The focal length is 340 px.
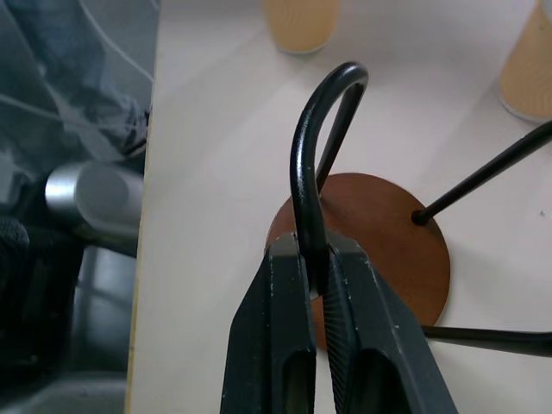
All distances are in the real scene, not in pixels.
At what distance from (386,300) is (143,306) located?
7.10 inches

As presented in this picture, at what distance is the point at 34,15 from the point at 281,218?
76.7 cm

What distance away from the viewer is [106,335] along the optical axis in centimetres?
36.3

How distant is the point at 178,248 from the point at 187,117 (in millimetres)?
103

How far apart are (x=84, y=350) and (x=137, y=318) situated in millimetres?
201

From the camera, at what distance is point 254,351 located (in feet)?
0.198

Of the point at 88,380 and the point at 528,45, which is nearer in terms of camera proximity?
the point at 528,45

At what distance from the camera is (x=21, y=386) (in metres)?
0.322

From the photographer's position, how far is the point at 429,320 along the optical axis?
0.179 m

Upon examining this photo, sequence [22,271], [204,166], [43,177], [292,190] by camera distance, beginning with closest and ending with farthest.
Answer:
1. [292,190]
2. [204,166]
3. [22,271]
4. [43,177]

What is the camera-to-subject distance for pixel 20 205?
0.343 metres

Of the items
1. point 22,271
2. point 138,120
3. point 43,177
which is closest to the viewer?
point 22,271

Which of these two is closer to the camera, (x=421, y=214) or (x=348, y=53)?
(x=421, y=214)

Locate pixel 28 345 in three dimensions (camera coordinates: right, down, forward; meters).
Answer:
(-0.227, 0.129, 0.314)

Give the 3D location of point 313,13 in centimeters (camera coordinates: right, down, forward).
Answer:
(2.9, -13.6, 23.7)

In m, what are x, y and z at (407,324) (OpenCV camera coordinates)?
(0.025, 0.022, 0.064)

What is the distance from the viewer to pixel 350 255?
3.05 inches

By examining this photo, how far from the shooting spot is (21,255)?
301 mm

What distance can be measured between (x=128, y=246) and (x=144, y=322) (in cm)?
22.6

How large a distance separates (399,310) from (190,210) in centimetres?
18.3

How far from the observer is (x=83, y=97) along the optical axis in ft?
2.779

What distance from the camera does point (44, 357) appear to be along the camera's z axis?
0.329m

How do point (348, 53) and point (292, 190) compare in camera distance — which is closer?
point (292, 190)
